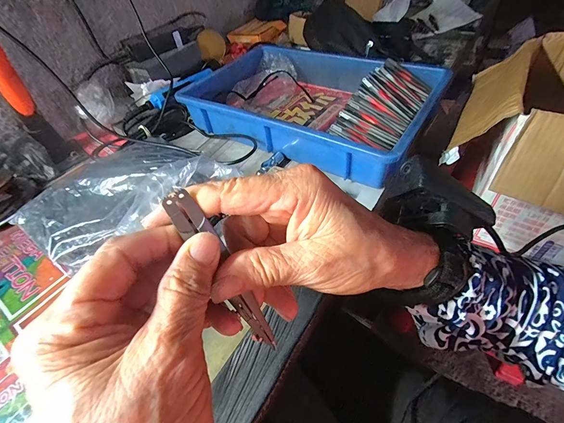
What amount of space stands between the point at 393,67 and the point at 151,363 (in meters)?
0.611

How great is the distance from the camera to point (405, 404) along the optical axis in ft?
1.192

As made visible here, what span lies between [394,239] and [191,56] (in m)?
0.725

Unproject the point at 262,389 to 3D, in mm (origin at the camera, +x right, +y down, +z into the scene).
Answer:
(-17, 163, 269)

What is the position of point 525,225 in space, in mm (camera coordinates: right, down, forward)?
(369, 21, 445)

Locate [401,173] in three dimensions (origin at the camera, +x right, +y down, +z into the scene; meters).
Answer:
(0.083, -0.026, 0.205)

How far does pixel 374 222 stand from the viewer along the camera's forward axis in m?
0.157

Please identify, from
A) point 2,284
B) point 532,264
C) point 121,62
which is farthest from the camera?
point 121,62

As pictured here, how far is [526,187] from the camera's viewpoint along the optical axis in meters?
0.354

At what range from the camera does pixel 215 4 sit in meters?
0.807

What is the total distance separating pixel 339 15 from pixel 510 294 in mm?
728

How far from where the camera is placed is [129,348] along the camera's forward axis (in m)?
0.108

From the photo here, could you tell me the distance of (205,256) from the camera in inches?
5.36

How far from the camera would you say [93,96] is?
1.837ft

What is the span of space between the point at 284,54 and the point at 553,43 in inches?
19.51

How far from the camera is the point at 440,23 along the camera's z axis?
2.887 feet

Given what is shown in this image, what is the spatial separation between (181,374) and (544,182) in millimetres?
437

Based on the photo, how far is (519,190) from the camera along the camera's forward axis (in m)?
0.358

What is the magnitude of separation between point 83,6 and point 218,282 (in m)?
0.693

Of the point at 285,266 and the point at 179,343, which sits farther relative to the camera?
the point at 285,266

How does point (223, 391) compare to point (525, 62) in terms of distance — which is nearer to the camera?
point (223, 391)

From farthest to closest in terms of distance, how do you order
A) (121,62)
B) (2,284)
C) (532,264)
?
(121,62) > (2,284) > (532,264)

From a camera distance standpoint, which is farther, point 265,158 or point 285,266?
point 265,158
